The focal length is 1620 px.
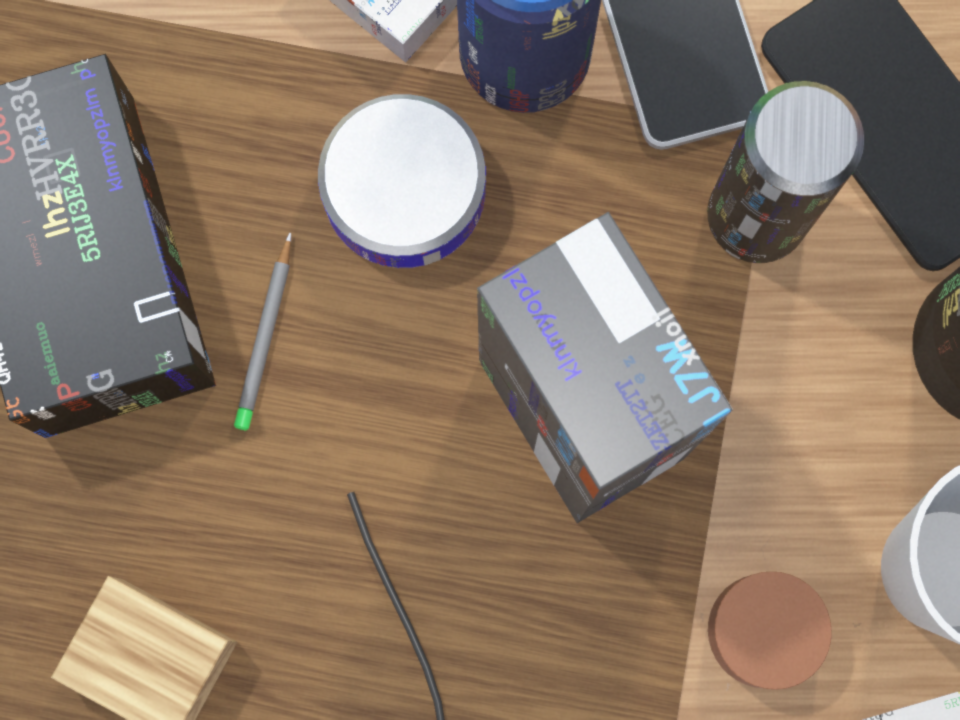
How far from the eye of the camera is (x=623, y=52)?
0.856 metres

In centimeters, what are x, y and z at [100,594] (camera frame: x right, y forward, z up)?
(-18.3, 78.2, -11.3)

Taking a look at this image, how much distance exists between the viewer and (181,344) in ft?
2.526

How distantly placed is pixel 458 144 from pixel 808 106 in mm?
186

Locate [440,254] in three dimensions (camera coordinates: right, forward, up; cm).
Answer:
(-2.0, 83.0, 5.4)

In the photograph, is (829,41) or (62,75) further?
(829,41)

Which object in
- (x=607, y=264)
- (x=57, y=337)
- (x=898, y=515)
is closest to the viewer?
(x=607, y=264)

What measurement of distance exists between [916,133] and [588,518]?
0.872 ft

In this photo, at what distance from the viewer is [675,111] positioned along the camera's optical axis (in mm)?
850

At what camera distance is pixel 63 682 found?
0.774 meters

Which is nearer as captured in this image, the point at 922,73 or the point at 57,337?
the point at 57,337

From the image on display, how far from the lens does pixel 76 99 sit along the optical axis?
0.792m

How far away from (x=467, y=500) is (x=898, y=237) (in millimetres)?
263

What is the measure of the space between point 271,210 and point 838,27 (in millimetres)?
315

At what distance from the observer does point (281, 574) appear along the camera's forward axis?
32.09 inches

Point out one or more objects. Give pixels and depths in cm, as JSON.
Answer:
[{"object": "box", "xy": [87, 258], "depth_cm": 77.8}, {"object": "block", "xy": [143, 656], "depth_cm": 77.6}]

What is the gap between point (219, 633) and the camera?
798mm

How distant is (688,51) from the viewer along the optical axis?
85.6 centimetres
